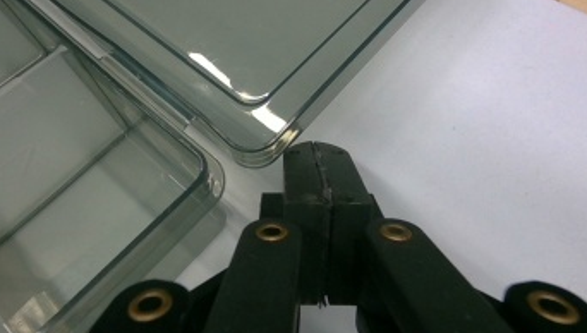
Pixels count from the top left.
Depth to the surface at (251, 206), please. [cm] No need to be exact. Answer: 11 centimetres
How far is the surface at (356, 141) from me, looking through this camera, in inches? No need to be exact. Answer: 5 inches
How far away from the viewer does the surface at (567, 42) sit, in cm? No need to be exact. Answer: 14 centimetres
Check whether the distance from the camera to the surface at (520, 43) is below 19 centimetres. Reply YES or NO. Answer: YES
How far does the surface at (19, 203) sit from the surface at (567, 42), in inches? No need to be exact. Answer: 7 inches
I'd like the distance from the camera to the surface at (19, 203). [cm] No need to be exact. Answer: 10 centimetres
